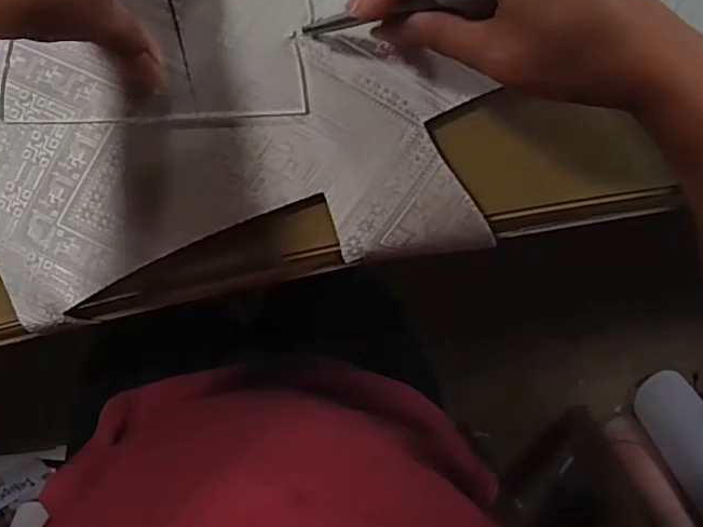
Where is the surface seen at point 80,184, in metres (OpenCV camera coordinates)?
(-0.144, -0.046, 0.338)

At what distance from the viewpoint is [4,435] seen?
1.41 m

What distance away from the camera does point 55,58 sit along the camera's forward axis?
31.7cm

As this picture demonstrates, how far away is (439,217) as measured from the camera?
35.4 cm

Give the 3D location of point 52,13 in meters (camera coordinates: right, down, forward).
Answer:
(-0.113, -0.106, 0.236)

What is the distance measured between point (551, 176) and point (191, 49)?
0.674 feet

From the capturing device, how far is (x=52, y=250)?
1.124 feet

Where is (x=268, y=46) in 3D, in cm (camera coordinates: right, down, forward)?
(-3.8, -11.2, 32.5)

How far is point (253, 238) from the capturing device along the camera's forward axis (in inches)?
14.07

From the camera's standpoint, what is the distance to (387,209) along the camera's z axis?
1.158ft

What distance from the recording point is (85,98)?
1.063 feet

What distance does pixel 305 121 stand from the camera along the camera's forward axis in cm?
33.9

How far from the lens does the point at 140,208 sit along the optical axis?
343 mm
